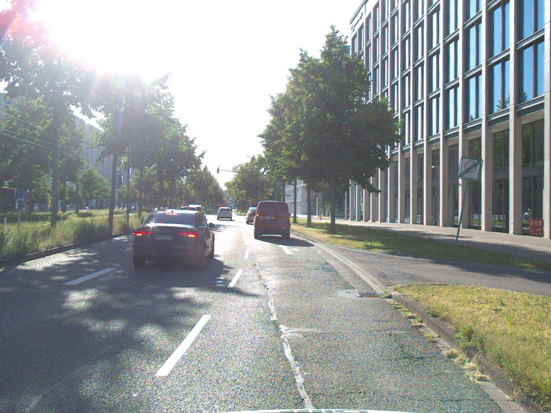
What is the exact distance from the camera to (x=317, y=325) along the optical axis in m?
7.50

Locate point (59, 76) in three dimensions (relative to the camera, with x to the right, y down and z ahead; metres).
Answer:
(-7.51, -4.30, 19.62)

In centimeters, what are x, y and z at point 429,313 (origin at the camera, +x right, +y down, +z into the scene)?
(216, 143, 774)

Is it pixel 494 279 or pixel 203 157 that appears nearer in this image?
pixel 494 279

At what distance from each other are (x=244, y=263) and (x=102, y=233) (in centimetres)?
1078

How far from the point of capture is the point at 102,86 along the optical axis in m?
19.9

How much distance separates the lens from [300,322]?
756 centimetres

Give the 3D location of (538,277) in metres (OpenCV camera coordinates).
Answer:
(6.20, 1.61, 12.90)

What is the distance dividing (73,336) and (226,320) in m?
2.02

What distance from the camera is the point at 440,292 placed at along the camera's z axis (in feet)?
32.2

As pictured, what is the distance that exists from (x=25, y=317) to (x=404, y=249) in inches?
574

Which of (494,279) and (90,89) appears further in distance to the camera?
(90,89)

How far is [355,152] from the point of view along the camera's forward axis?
29.1 meters

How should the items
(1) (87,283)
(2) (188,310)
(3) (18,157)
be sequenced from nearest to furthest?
(2) (188,310) → (1) (87,283) → (3) (18,157)

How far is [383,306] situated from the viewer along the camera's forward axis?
8906 millimetres

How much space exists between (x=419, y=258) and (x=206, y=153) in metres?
46.4

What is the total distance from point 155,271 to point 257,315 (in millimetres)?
5807

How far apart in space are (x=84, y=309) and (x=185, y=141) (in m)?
45.8

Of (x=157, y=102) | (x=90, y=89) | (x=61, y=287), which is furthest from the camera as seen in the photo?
(x=157, y=102)

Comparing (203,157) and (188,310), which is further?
(203,157)

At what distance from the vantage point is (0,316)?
7.79m

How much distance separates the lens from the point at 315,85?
29.1 m

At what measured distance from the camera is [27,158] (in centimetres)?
5076
